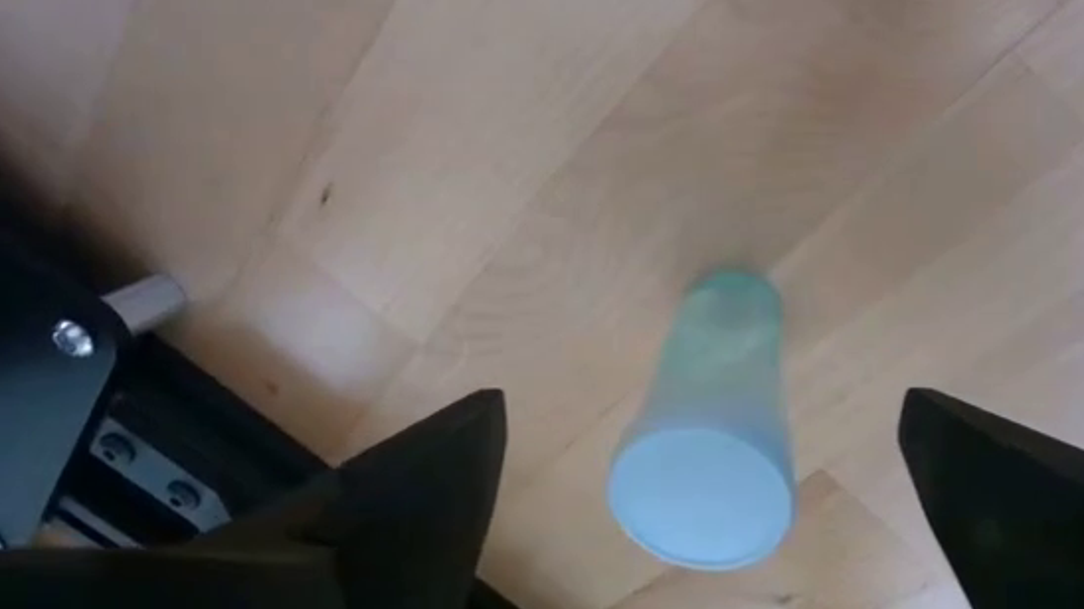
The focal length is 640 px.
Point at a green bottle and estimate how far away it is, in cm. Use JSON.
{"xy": [713, 424], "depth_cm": 8.6}
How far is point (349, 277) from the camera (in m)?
0.160
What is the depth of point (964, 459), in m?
0.085
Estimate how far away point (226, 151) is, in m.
0.152
